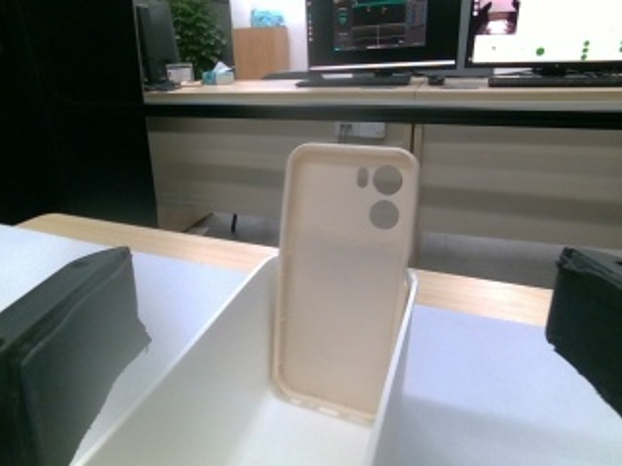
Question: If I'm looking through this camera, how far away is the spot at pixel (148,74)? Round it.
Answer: 190 cm

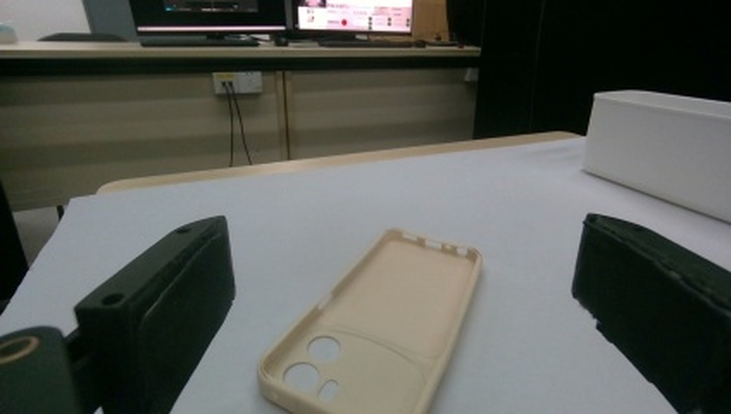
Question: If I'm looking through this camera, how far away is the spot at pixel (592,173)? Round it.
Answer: 46 cm

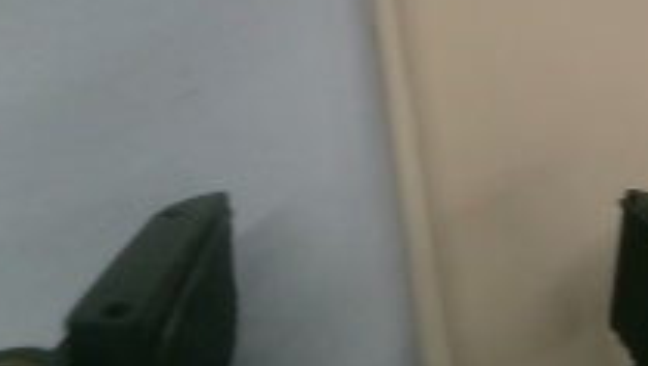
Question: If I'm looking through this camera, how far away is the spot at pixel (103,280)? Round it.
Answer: 7 cm

